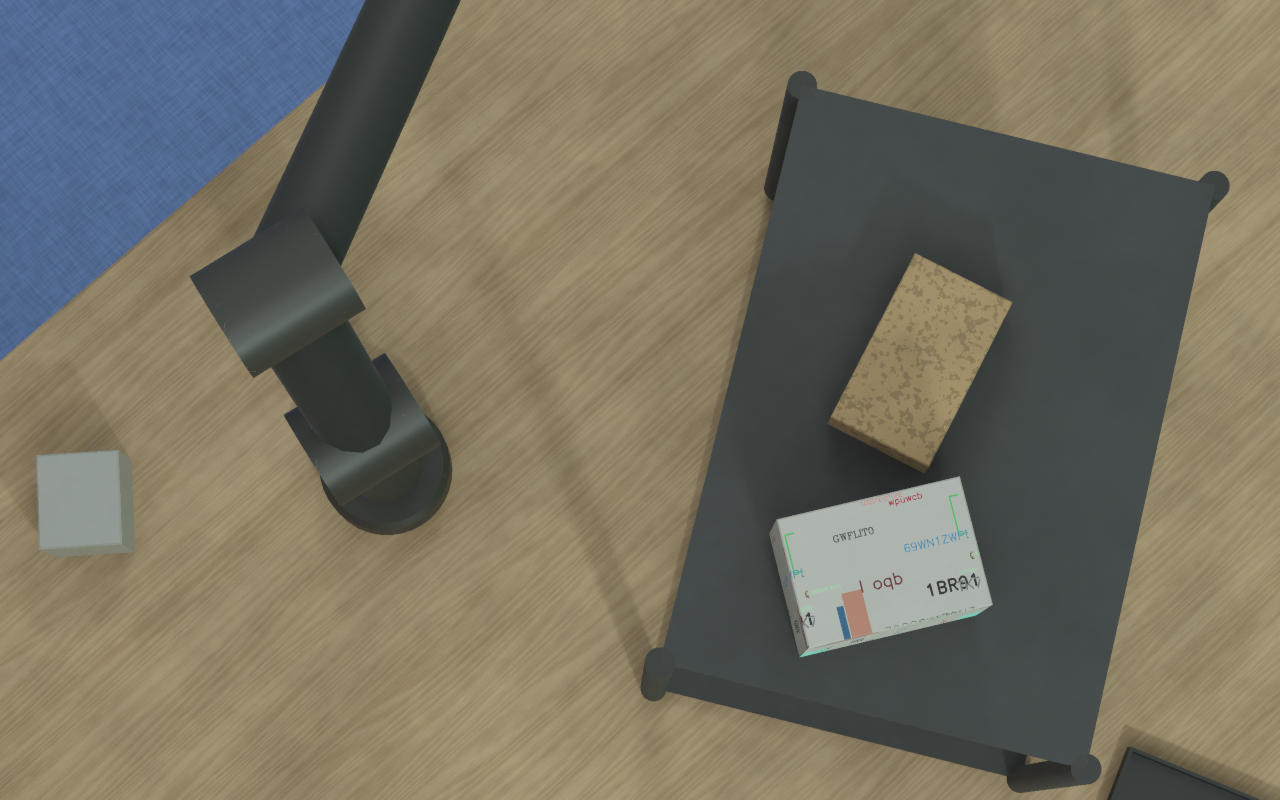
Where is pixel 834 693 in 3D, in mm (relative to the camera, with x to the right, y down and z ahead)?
(108, 163, 1537)

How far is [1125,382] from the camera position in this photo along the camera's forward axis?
5.137ft

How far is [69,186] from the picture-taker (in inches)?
103.13

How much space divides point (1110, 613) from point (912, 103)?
0.449 m

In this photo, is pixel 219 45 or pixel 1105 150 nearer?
pixel 1105 150

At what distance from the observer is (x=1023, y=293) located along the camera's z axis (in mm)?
1573

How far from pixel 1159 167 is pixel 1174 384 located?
14.7 centimetres

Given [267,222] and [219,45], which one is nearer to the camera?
[267,222]

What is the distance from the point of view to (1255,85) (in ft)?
6.090

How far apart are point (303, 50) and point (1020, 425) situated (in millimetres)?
1256

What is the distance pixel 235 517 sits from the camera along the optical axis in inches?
71.02

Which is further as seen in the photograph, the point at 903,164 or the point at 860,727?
the point at 860,727

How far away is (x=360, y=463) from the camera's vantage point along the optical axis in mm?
1596

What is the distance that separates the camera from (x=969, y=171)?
1.584 meters

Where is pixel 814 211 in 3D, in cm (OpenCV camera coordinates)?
(10.0, -10.8, 158.0)

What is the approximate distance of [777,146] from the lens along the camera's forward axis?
1.713 m

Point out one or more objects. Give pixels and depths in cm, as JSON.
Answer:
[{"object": "block", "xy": [85, 503], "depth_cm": 175.4}]

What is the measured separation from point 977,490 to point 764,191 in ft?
1.180
